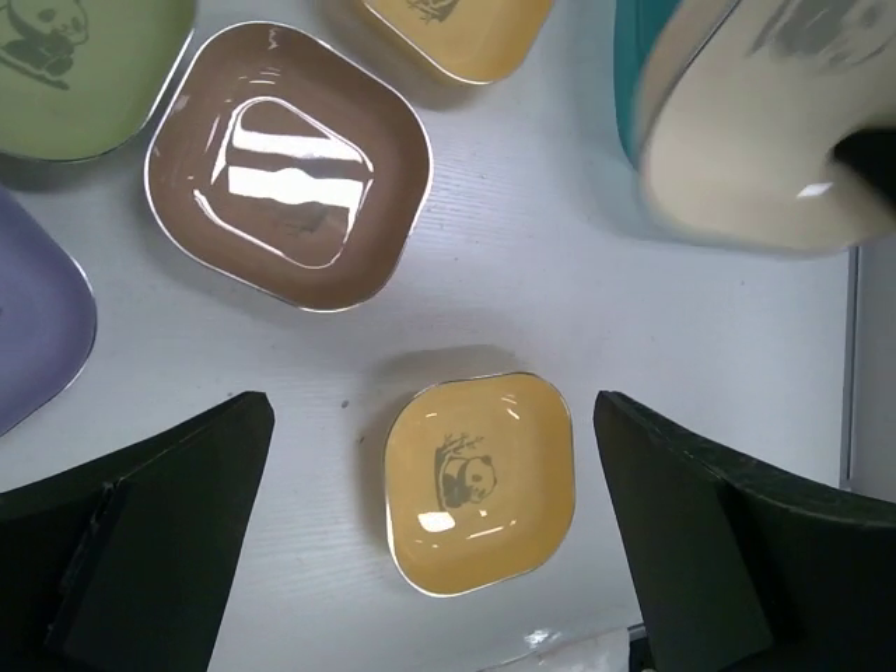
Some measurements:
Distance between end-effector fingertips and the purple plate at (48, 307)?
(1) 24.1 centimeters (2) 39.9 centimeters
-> 1
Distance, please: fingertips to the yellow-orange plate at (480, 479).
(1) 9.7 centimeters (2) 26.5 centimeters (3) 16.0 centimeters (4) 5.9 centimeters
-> 2
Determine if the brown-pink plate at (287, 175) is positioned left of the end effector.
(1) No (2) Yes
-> 2
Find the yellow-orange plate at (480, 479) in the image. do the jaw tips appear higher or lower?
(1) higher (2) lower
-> 1
